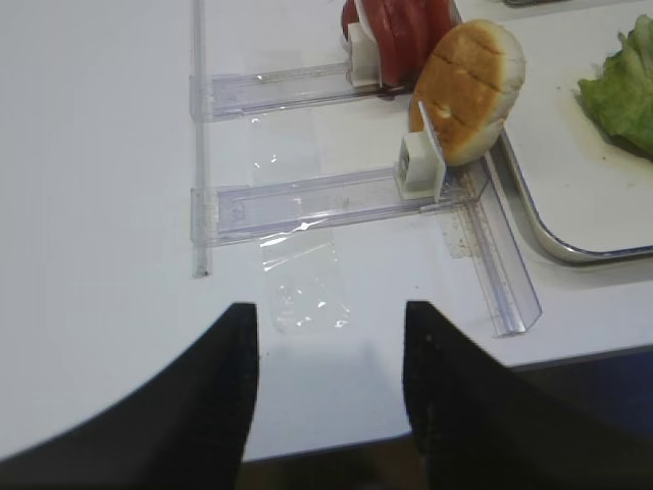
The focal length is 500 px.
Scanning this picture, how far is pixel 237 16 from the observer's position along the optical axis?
1.355 feet

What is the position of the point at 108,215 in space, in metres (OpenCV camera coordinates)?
(-0.140, -0.003, 0.321)

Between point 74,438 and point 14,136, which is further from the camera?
point 14,136

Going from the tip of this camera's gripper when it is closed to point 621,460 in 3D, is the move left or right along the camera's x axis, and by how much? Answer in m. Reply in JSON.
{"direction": "right", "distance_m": 0.032}

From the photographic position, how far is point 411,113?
0.34 metres

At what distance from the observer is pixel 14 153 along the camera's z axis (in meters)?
0.35

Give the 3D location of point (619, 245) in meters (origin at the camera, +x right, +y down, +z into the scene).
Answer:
(0.170, 0.014, 0.293)

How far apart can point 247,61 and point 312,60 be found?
0.05m

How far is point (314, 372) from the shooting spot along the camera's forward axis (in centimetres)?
26.6

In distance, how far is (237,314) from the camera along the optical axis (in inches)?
4.26

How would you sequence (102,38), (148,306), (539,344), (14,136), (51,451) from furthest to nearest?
(102,38), (14,136), (148,306), (539,344), (51,451)

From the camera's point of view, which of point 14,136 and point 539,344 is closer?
point 539,344

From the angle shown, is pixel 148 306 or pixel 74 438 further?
pixel 148 306

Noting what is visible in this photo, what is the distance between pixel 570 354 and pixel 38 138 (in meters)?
0.37

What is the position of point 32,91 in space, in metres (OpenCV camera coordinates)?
(-0.223, -0.098, 0.380)

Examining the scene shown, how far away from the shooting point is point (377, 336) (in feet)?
0.90

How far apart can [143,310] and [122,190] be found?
8.8 cm

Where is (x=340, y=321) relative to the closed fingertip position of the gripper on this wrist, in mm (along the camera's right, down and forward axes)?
(6, 28, 158)

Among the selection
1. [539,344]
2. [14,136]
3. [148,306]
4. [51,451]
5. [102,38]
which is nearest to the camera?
[51,451]

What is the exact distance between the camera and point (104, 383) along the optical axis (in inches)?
10.56

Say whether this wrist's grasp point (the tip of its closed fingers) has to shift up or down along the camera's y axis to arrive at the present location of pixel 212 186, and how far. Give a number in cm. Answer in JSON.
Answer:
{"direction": "up", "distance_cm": 5.1}

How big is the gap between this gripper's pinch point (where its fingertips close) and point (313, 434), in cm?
15.2

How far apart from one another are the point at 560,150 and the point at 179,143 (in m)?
0.26

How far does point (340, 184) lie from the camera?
32.4 centimetres

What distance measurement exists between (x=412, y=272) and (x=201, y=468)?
9.03 inches

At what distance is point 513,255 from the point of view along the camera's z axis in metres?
0.29

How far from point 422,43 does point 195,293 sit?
20.9cm
